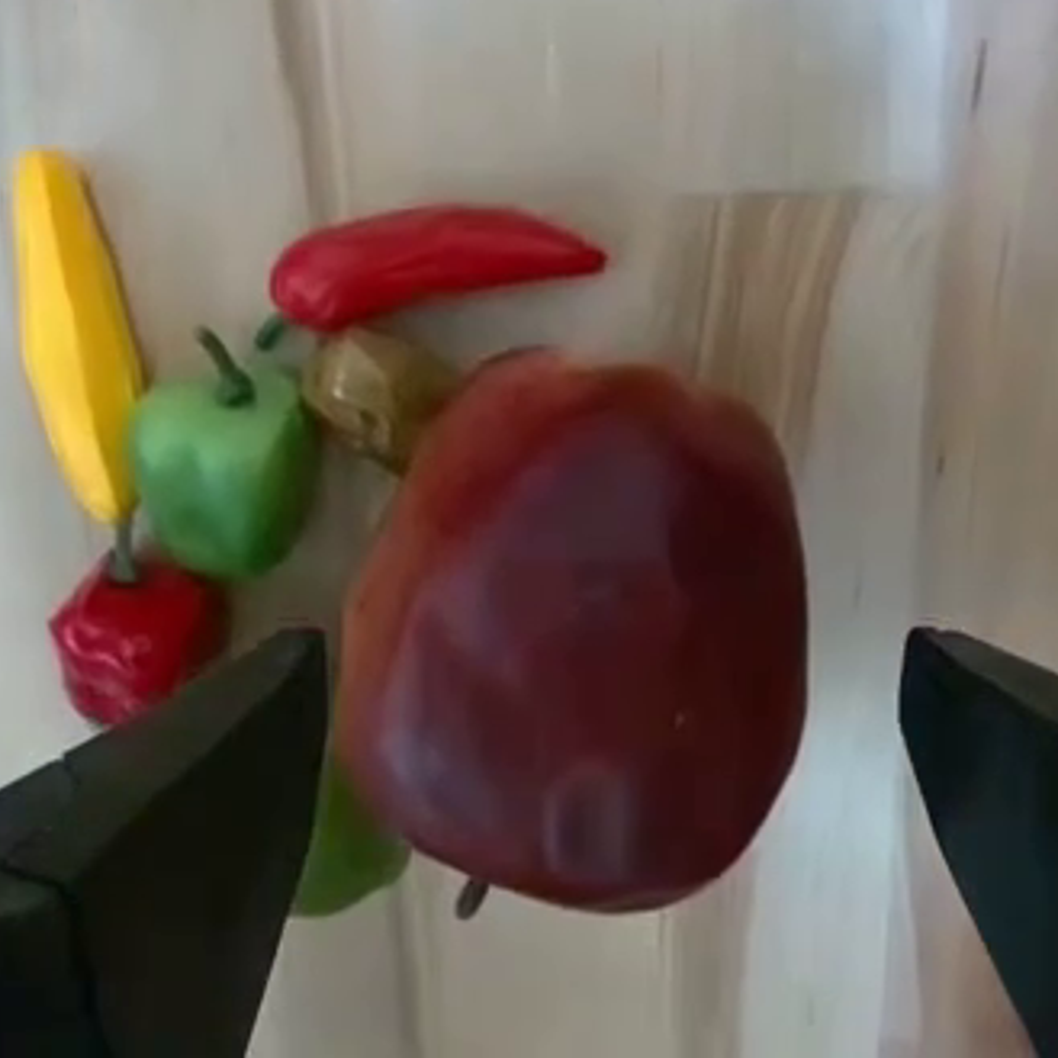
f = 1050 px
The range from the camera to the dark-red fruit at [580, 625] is 5.0 in.
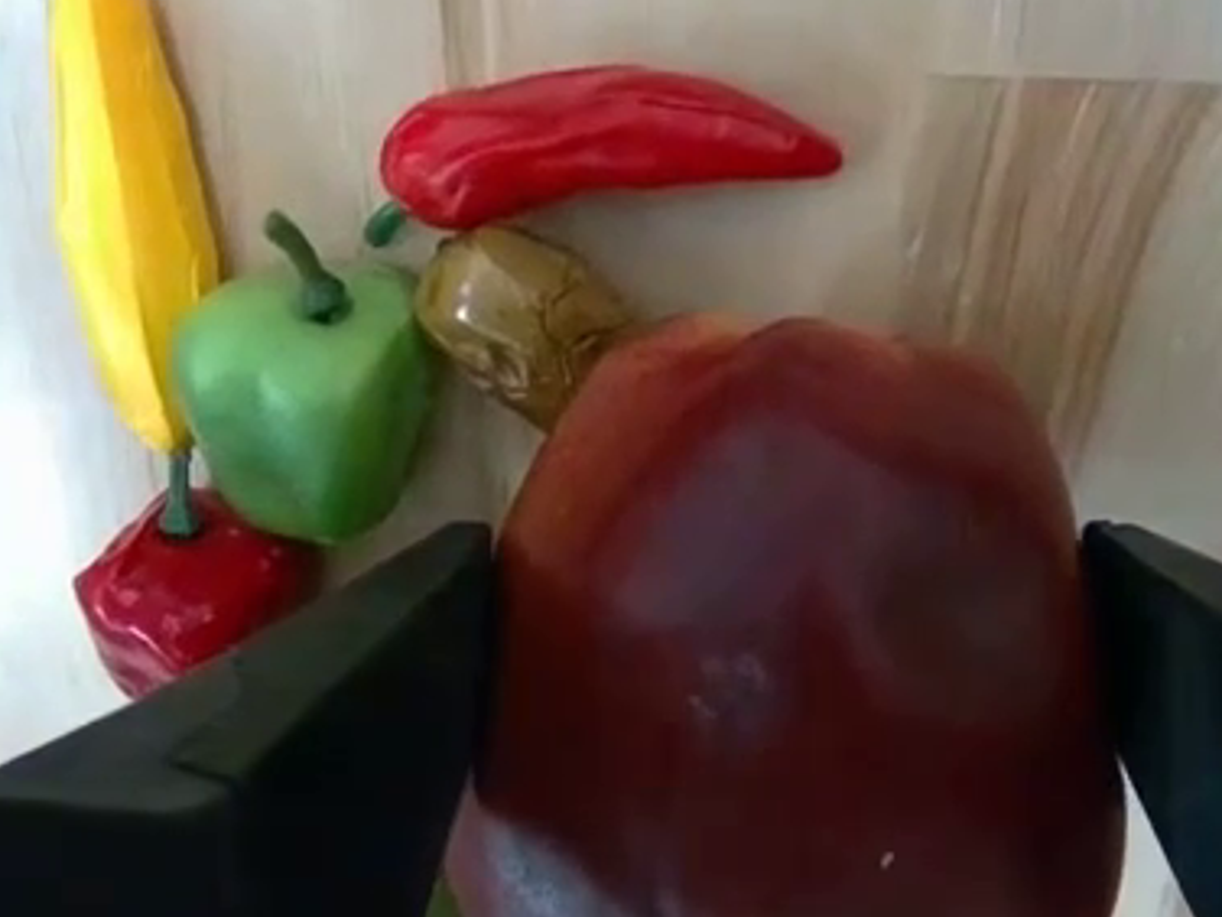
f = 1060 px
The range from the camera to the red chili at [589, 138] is 4.7 in.
